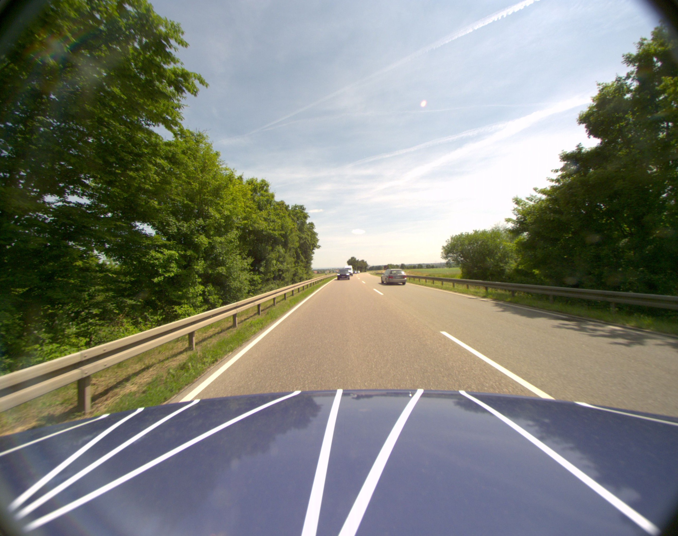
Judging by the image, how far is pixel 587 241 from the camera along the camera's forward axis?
31.7 feet

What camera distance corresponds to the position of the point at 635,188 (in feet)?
26.3

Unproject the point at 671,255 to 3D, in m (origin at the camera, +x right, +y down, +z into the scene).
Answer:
(10.97, -0.49, 7.89)

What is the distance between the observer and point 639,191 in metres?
8.62

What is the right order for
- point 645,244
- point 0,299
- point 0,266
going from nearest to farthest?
point 0,299 → point 0,266 → point 645,244

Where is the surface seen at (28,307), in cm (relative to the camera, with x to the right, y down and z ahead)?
(-727, 85, 554)

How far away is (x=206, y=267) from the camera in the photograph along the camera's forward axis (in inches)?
366

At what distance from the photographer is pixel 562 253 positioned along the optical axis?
1063 centimetres

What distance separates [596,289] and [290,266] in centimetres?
1799

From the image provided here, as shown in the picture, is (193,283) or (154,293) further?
(193,283)

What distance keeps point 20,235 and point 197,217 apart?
20.0 feet

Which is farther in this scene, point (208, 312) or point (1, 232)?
point (208, 312)

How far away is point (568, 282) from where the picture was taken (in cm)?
1068

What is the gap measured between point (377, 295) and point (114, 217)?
12007 mm

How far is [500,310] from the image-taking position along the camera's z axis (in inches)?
352

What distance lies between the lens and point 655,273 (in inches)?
330

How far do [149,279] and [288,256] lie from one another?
40.2 feet

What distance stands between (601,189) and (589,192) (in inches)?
34.2

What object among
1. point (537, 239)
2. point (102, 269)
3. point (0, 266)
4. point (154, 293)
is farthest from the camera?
point (537, 239)

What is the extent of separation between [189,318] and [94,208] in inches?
169

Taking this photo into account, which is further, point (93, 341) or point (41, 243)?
point (93, 341)

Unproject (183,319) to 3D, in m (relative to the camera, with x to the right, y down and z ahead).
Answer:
(-5.41, 1.67, 8.23)

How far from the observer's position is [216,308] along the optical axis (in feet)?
32.2
